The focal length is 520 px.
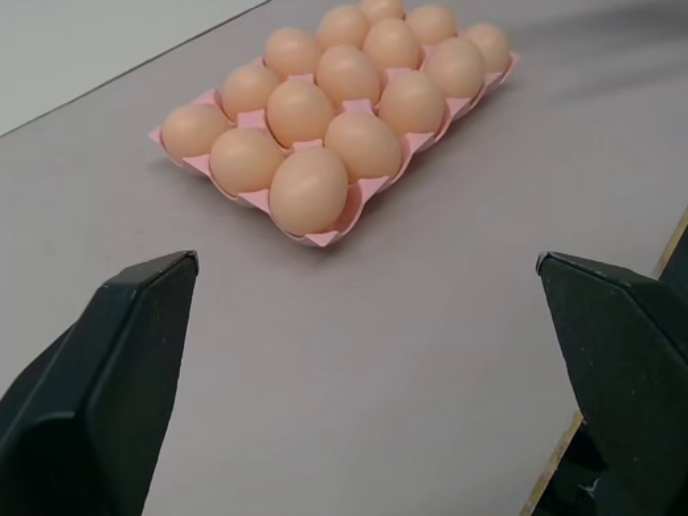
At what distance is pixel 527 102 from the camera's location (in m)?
0.37

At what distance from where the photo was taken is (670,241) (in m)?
0.29

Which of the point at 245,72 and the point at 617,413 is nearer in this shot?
the point at 617,413

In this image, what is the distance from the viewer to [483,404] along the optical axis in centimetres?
23.2

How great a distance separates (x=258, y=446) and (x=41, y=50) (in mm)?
374

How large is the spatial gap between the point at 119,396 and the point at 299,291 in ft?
0.66

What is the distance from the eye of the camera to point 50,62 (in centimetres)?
39.2

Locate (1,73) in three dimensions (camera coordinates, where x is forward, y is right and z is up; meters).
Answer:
(0.382, -0.264, 0.143)

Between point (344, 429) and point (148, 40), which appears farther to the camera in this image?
point (148, 40)

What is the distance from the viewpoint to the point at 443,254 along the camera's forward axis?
0.28 meters

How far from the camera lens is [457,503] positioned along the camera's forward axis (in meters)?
0.21

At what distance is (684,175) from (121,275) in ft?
1.15

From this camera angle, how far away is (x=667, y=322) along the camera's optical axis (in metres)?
0.07

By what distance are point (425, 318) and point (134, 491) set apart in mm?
198

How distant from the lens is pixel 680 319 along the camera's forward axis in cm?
7.3

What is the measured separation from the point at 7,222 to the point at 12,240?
0.050ft

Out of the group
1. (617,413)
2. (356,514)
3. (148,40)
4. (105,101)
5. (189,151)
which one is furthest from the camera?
(148,40)

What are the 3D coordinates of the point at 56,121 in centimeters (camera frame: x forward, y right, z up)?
(34.7, -19.9, 9.5)

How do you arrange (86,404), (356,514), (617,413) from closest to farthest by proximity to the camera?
(86,404), (617,413), (356,514)

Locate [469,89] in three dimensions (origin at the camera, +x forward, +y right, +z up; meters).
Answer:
(0.320, 0.077, 0.104)

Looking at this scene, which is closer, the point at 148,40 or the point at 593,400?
the point at 593,400

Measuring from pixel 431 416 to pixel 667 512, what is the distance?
163mm

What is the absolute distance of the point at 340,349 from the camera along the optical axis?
0.24 metres
